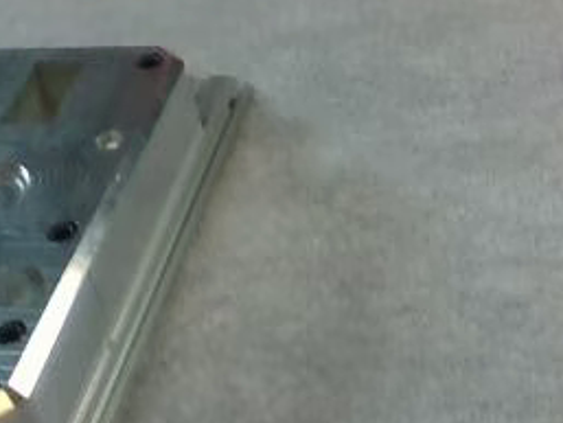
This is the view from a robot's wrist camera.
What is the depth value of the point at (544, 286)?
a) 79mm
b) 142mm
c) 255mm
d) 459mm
d) 459mm
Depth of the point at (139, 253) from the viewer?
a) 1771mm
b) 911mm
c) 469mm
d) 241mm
c) 469mm
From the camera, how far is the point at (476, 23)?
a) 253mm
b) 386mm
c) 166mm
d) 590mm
d) 590mm
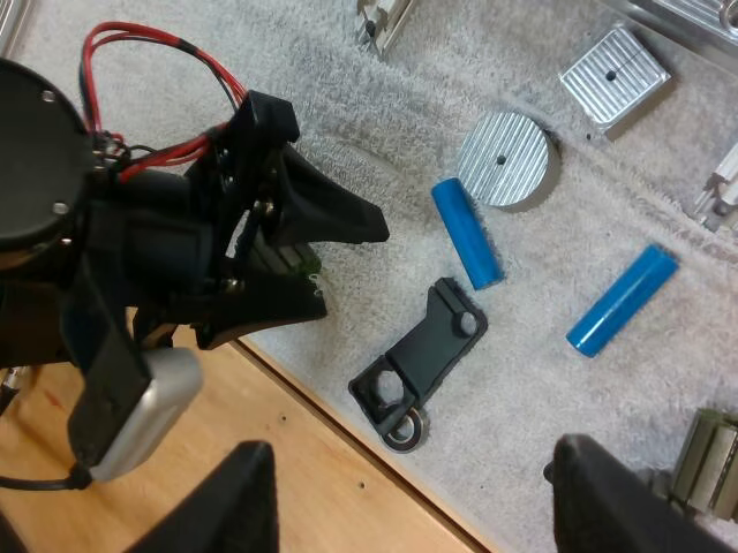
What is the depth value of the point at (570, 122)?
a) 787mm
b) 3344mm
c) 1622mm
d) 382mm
d) 382mm
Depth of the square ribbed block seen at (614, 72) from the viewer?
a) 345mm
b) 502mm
a) 345mm
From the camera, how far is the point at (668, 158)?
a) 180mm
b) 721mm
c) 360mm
c) 360mm
